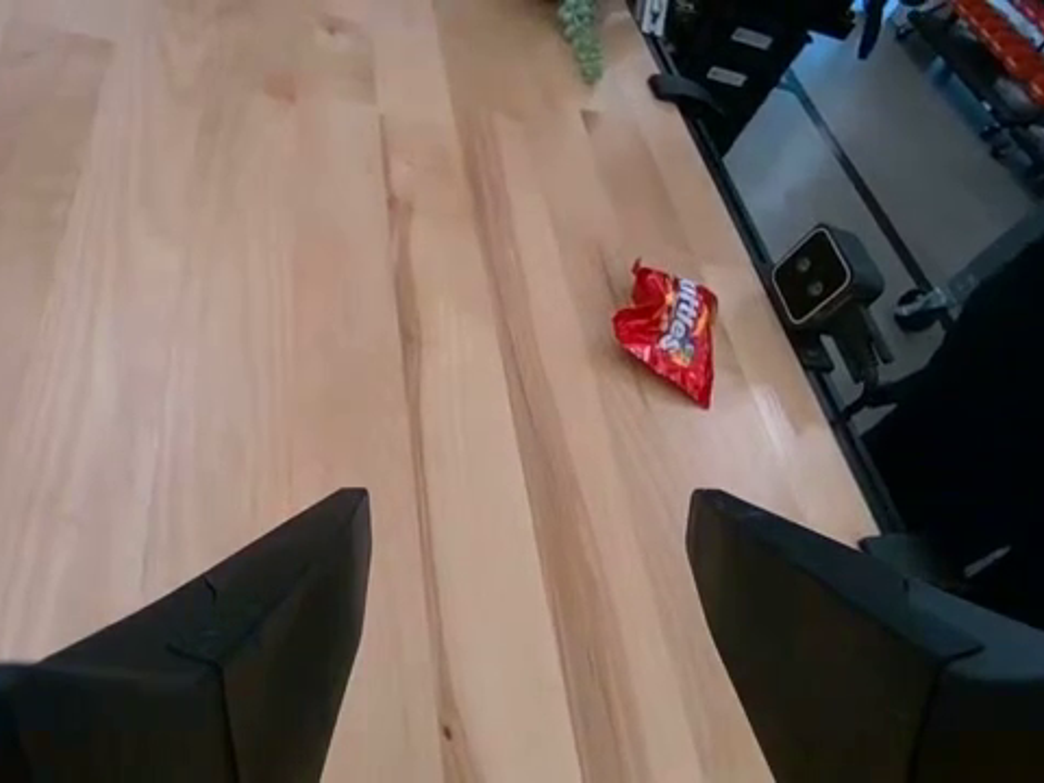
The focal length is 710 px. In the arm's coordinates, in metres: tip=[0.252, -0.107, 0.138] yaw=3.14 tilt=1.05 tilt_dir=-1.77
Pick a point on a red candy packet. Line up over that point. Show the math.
Red candy packet: pixel (662, 325)
Where the gripper would land: (363, 737)
Error right in the image ≈ 0.128 m
Error up in the image ≈ 0.197 m
Image right, in the arm's axes = (cos(yaw), sin(yaw)) = (cos(3.14), sin(3.14)) = (-1.000, 0.002)
Image up, in the arm's axes = (-sin(yaw), cos(yaw)) = (-0.002, -1.000)
Move = error right × image right + error up × image up = 0.128 × (-1.000, 0.002) + 0.197 × (-0.002, -1.000) = (-0.128, -0.197) m
Goal = tip + move = (0.252, -0.107) + (-0.128, -0.197) = (0.124, -0.304) m
Distance to move = √((-0.128)² + (-0.197)²) = 0.235 m
Already lined up (within 0.02 m)? 0.235 ≥ 0.02, so no
